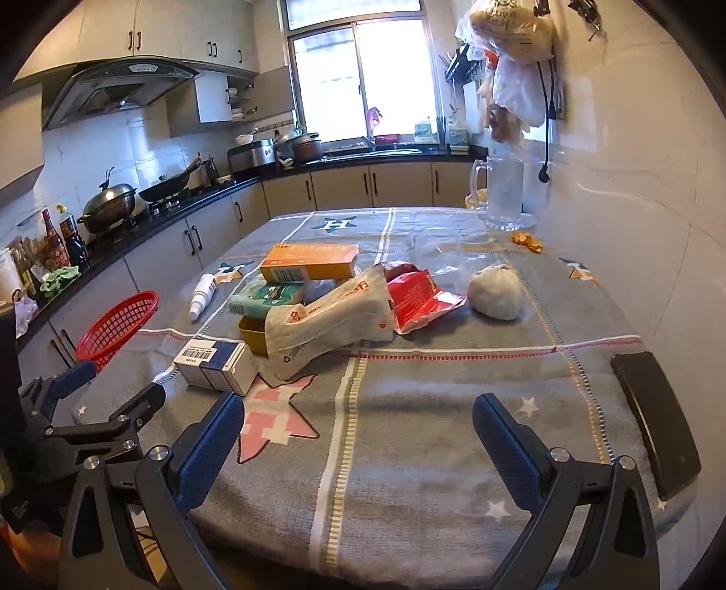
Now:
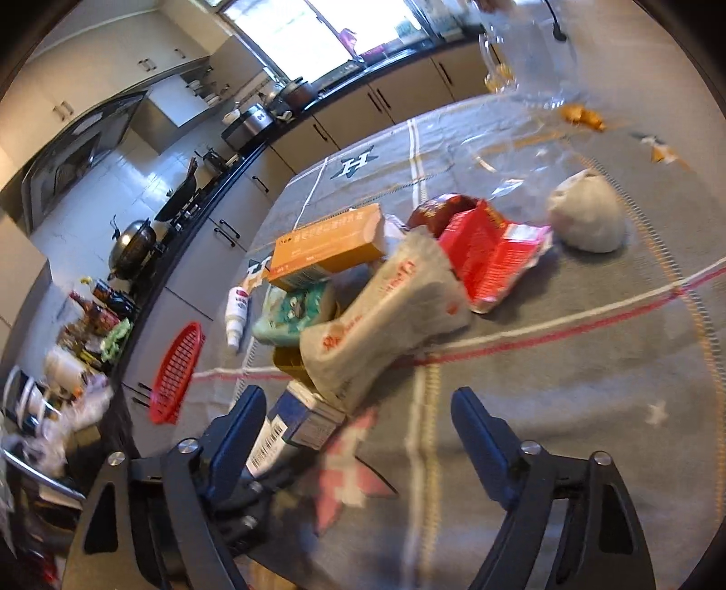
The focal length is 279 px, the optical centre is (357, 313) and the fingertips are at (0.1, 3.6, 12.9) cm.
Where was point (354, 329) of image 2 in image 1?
[315, 313]
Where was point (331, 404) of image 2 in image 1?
[273, 368]
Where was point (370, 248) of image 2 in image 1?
[346, 267]
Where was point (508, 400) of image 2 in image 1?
[415, 384]
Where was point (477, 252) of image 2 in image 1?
[411, 299]
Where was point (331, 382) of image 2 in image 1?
[285, 345]
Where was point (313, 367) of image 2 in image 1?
[274, 332]
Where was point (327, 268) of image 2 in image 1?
[309, 273]
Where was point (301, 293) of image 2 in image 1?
[280, 285]
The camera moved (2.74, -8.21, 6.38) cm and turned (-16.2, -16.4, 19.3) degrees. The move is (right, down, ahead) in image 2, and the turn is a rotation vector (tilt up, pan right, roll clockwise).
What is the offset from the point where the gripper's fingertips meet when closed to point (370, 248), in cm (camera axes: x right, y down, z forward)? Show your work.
Match in image 1: (346, 267)
Lens distortion: small
Corrected for the turn = (346, 267) rotated by (16.2, 16.4, -19.3) degrees = (398, 171)
Shift in y = 171 - 248 = -77 px
Pixels from centre = 171 - 313 = -142 px
Depth = (focal length * move down - pixels from centre * move ahead) / shift = (279 * (-8.21) - (-142) * 6.38) / (-77) = (-2290.59 - (-905.96)) / (-77) = -1384.63 / (-77) = 18.0 cm
Right of the camera = (x - centre x) * depth / focal length = (370 - 357) * 18.0 / 279 = 0.8 cm
Down from the camera = (y - centre y) * depth / focal length = (248 - 313) * 18.0 / 279 = -4.2 cm
Offset = (right, down, depth) - fingertips = (0.8, -4.2, 18.0) - (0.1, 3.6, 12.9) = (0.7, -7.8, 5.1) cm
Between the fingers? no
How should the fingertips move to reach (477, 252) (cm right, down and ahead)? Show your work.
Match in image 1: (411, 299)
Lens distortion: small
Corrected for the turn = (411, 299) rotated by (16.2, 16.4, -19.3) degrees = (483, 176)
Shift in y = 176 - 252 = -76 px
Pixels from centre = 176 - 313 = -137 px
Depth = (focal length * move down - pixels from centre * move ahead) / shift = (279 * (-8.21) - (-137) * 6.38) / (-76) = (-2290.59 - (-874.06)) / (-76) = -1416.53 / (-76) = 18.6 cm
Right of the camera: about 8.7 cm
Down from the camera: about -4.5 cm
Offset = (right, down, depth) - fingertips = (8.7, -4.5, 18.6) - (0.1, 3.6, 12.9) = (8.6, -8.1, 5.7) cm
Between the fingers? no
